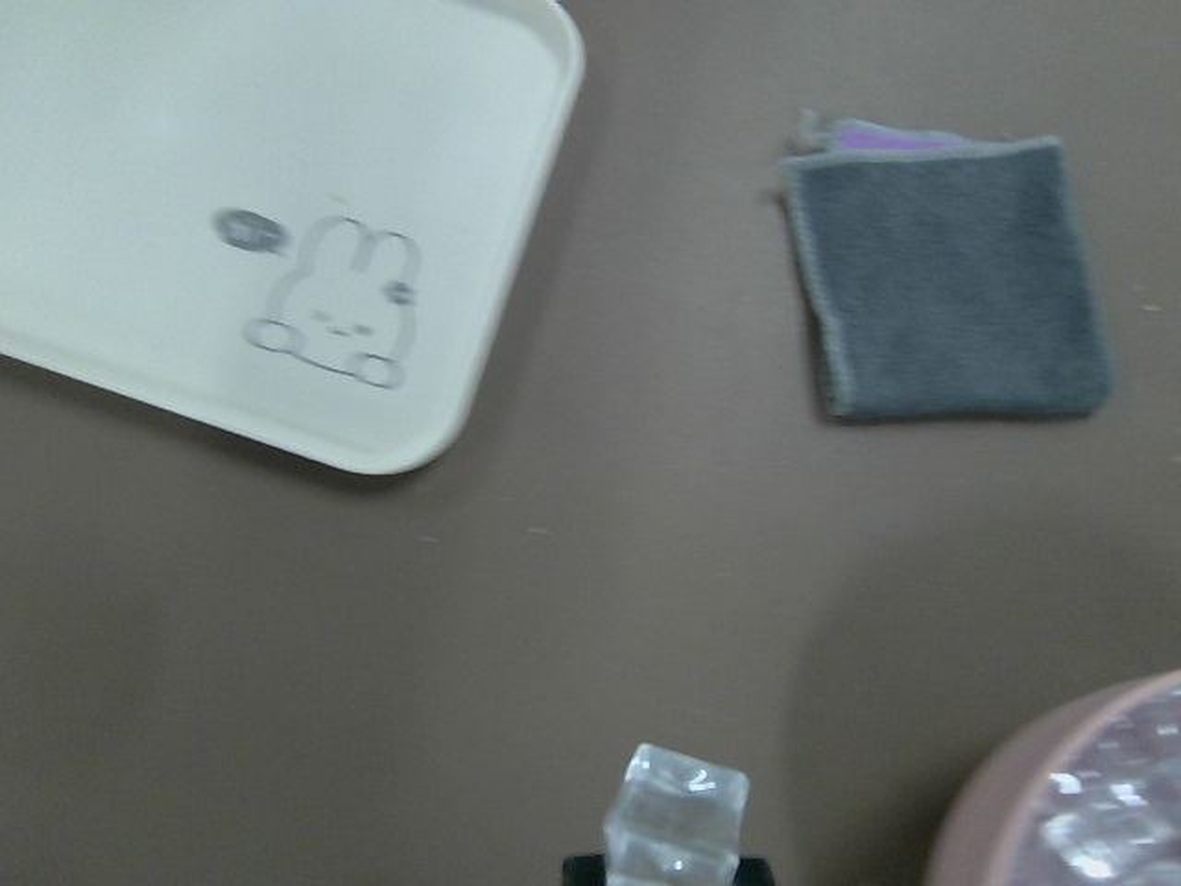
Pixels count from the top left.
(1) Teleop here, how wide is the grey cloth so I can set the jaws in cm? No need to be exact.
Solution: 12 centimeters
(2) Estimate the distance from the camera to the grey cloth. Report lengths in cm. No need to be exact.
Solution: 36 centimeters
